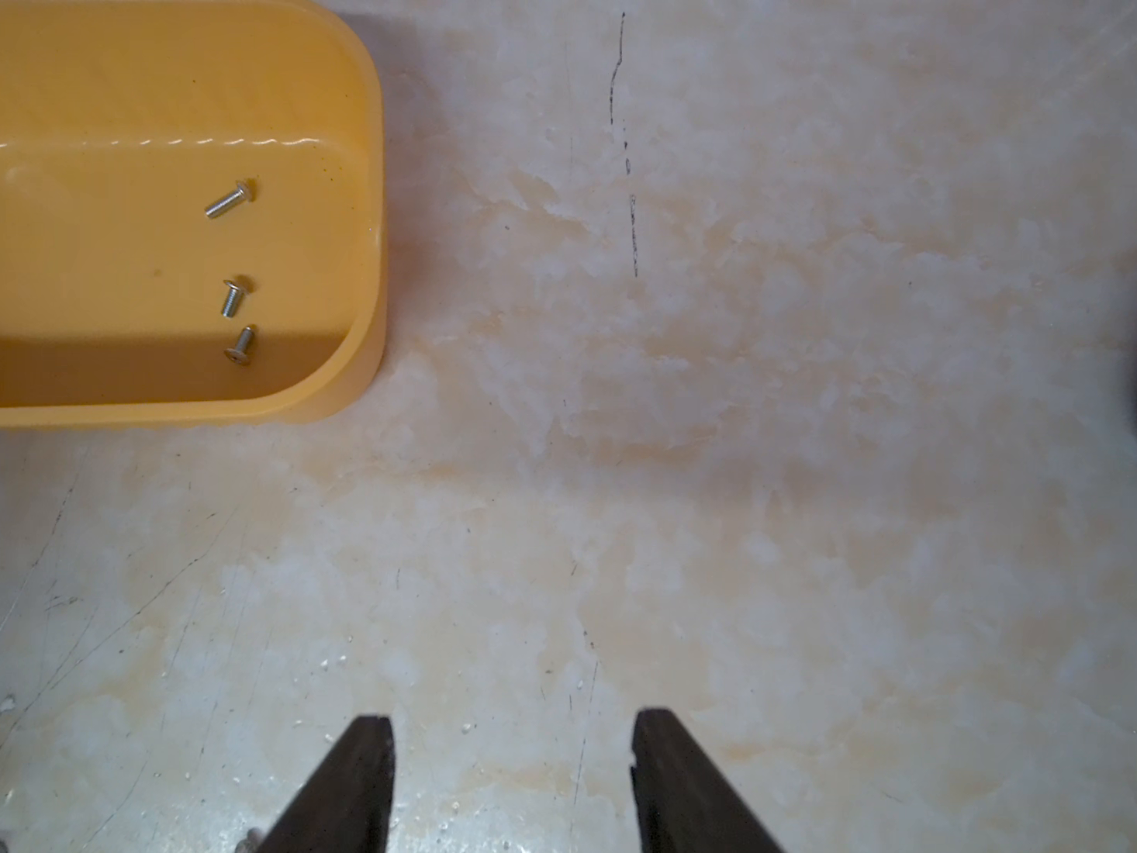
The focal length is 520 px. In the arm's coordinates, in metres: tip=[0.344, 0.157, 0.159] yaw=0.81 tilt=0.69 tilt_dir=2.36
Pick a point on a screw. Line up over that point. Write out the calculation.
Screw: at (240, 195)
Spot straight below the gripper: (502, 654)
Offset right in the image ≈ -0.134 m
Offset up in the image ≈ 0.206 m
Image right, in the arm's axes = (cos(yaw), sin(yaw)) = (cos(0.81), sin(0.81)) = (0.689, 0.724)
Image up, in the arm's axes = (-sin(yaw), cos(yaw)) = (-0.724, 0.689)
Move = offset right × image right + offset up × image up = -0.134 × (0.689, 0.724) + 0.206 × (-0.724, 0.689) = (-0.241, 0.045) m
New position = tip + move = (0.344, 0.157) + (-0.241, 0.045) = (0.103, 0.202) m
Length of the move = √((-0.241)² + 0.045²) = 0.245 m
Lined up to begin with (within 0.02 m)? 0.245 ≥ 0.02, so no
